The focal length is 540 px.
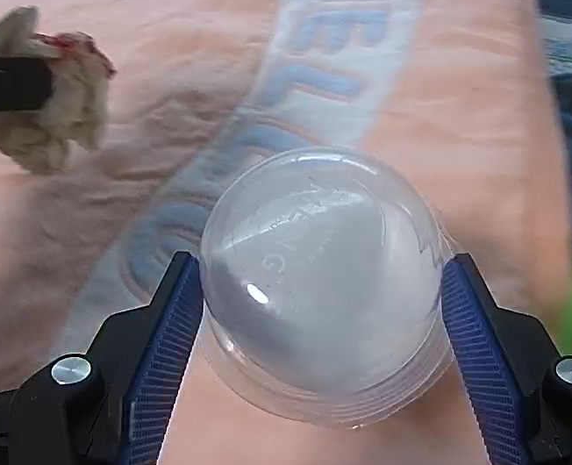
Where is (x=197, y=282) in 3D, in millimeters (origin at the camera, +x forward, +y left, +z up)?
(120, 20, -11)

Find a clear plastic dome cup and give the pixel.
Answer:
[326,298]

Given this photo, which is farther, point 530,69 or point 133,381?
point 530,69

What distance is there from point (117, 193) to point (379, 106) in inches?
5.25

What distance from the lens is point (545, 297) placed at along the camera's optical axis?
0.18 m

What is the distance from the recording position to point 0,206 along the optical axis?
0.27 m

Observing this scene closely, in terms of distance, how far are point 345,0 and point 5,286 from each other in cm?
25.2

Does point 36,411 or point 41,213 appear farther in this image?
point 41,213

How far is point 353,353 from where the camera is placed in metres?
0.13

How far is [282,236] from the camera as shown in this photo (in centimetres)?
14.1

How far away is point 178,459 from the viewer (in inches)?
7.03

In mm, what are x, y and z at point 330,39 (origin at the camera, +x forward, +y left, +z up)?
(290, -25, 108)

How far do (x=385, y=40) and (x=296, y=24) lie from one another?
58mm

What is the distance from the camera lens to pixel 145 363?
8.6 cm

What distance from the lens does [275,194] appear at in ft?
0.49

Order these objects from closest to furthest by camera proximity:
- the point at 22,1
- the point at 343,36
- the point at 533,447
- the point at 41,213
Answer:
1. the point at 533,447
2. the point at 41,213
3. the point at 343,36
4. the point at 22,1

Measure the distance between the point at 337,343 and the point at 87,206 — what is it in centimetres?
17.1

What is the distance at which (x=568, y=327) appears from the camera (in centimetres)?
15.8
